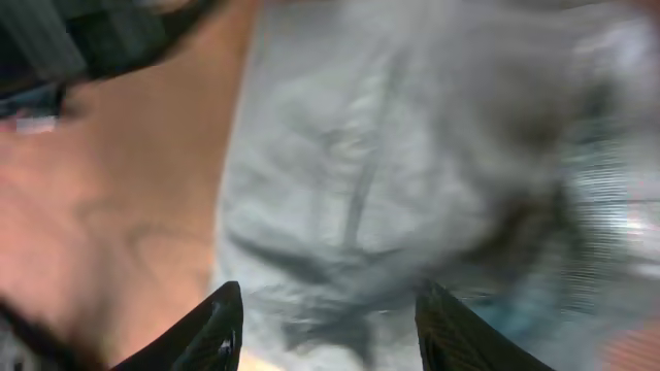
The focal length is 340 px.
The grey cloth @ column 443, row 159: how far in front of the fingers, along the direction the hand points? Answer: 5.9 inches
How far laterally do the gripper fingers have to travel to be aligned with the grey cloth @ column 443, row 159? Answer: Right: 3.2 inches
